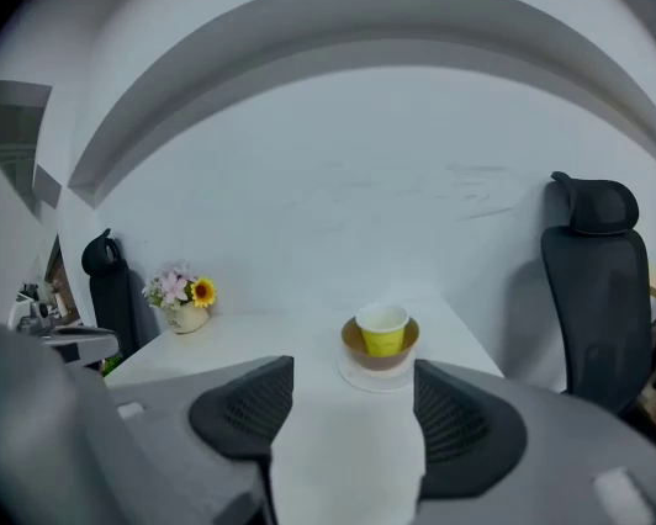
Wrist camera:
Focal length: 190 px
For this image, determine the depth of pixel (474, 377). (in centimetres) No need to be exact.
5 cm
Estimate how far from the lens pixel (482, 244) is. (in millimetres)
342 mm
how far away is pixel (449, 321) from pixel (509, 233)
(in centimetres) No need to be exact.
27 cm
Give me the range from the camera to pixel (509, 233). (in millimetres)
318 mm
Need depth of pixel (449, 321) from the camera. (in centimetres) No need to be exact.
31 cm
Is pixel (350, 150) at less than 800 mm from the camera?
yes
